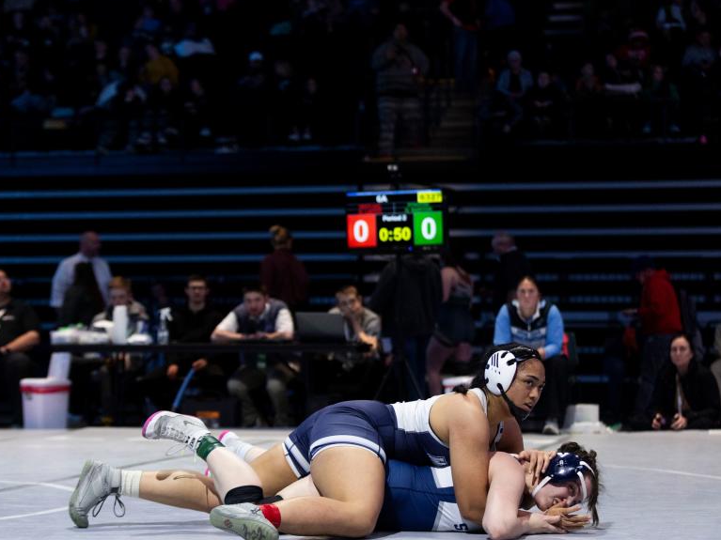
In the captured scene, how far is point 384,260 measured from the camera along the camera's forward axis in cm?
1684

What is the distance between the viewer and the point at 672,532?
6494 mm

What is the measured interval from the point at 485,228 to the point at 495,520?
11.0 metres

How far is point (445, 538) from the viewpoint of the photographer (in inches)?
247

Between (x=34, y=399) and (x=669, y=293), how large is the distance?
5.66 meters

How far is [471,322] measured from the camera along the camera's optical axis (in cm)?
1363

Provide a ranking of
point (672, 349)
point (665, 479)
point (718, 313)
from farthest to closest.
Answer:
point (718, 313), point (672, 349), point (665, 479)

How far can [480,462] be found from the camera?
608 cm

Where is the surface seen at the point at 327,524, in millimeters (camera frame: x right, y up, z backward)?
(-135, -1047, -6068)

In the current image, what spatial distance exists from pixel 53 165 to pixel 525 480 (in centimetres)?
1318

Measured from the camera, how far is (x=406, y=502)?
6.41 metres

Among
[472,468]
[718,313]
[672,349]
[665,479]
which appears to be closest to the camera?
[472,468]

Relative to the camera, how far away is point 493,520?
608 centimetres

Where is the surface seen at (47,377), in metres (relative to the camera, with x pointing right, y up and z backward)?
(-2.92, -1.00, -13.79)

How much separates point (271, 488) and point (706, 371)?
648 centimetres

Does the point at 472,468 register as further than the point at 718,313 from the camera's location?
No

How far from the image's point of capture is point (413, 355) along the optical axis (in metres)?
13.2

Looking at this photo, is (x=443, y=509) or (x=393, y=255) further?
(x=393, y=255)

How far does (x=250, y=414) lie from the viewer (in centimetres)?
1319

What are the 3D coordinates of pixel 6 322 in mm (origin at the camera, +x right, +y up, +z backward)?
(-3248, -483, -13575)

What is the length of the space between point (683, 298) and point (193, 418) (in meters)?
8.28

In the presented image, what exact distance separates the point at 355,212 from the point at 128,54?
292 inches
